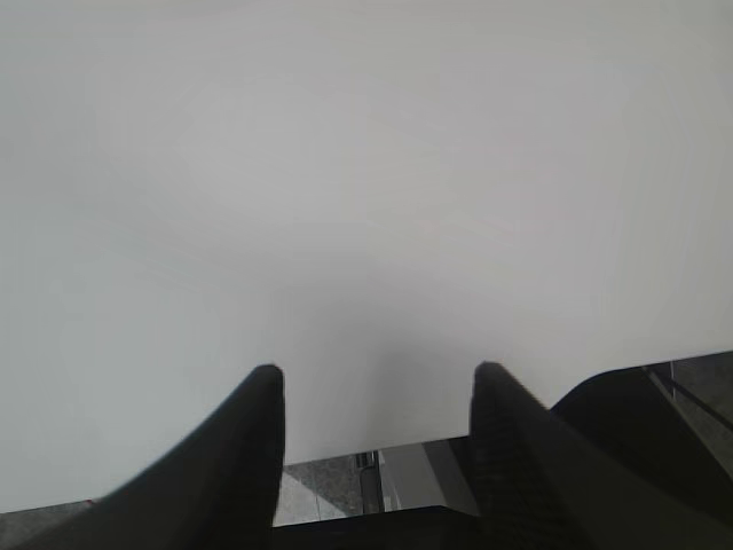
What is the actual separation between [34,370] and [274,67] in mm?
216

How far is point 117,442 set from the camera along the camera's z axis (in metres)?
0.321

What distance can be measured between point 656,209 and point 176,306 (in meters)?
0.283

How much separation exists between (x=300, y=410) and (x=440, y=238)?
0.420 ft

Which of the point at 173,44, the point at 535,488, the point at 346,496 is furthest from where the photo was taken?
the point at 346,496

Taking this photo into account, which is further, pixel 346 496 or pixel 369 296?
pixel 346 496

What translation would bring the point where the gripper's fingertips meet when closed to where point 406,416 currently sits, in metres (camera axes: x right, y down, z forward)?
(0.020, 0.061, 0.209)

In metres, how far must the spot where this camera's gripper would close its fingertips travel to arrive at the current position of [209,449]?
0.045

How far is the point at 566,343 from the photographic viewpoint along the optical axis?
33.3 centimetres

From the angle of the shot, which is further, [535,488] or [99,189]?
[99,189]

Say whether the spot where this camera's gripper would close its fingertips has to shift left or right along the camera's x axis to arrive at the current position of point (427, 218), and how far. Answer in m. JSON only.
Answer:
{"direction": "right", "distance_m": 0.033}

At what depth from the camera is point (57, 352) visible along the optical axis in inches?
12.49

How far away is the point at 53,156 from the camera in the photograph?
1.029 ft

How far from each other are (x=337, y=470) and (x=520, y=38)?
103.8 centimetres

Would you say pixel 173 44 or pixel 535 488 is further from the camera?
pixel 173 44

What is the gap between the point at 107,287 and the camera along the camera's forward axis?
1.042 feet

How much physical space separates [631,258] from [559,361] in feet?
0.242

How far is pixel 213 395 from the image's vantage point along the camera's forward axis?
0.322m

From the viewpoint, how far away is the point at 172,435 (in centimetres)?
32.1

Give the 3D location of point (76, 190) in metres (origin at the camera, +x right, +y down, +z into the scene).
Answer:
(-0.161, -0.037, 0.315)

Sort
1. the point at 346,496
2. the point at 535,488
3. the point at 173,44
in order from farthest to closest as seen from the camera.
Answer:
the point at 346,496, the point at 173,44, the point at 535,488

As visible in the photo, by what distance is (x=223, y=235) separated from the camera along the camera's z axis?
32.0 cm

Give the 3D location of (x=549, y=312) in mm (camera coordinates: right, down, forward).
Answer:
(107, 32, 332)

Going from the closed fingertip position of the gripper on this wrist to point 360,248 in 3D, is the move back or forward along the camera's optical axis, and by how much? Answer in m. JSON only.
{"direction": "forward", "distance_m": 0.204}

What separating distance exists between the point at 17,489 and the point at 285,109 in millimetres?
262

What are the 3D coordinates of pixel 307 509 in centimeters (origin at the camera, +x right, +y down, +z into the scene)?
(-12.4, 52.6, 118.4)

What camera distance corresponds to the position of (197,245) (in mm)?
319
